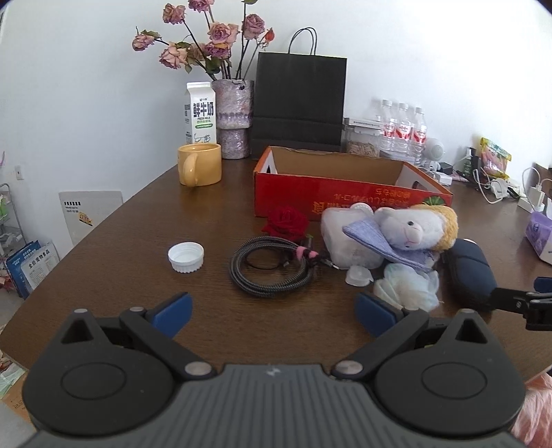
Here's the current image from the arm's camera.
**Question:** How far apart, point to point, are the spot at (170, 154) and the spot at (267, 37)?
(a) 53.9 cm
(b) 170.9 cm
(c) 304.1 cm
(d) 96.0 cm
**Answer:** a

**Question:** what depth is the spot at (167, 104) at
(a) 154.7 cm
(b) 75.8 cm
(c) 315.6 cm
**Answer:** b

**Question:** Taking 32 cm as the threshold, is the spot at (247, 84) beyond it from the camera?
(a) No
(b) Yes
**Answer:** b

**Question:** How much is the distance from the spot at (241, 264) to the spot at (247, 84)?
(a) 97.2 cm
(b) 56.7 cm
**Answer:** b

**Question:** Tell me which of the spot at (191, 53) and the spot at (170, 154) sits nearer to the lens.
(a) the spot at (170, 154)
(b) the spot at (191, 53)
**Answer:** b

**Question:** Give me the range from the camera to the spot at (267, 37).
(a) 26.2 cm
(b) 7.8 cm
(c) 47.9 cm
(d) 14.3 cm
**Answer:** c

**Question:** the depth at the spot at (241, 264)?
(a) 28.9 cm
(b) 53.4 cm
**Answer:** a

